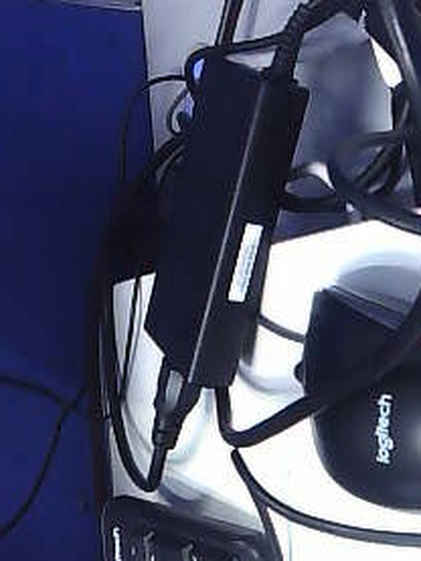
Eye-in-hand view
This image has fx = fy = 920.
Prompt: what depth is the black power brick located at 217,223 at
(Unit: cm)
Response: around 36.9 centimeters

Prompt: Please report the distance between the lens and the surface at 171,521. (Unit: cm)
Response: around 44.4 centimeters

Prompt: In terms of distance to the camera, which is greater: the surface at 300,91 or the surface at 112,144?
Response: the surface at 112,144

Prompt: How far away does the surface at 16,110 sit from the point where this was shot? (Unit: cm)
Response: around 61.6 centimeters

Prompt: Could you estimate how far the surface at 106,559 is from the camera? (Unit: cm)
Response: around 50.4 centimeters

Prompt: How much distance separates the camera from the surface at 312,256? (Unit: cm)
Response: around 34.4 centimeters

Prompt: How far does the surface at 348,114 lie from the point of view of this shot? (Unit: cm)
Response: around 41.3 centimeters

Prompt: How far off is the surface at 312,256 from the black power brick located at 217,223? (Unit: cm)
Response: around 4.5 centimeters

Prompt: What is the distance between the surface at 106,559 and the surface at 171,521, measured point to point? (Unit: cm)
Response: around 7.9 centimeters

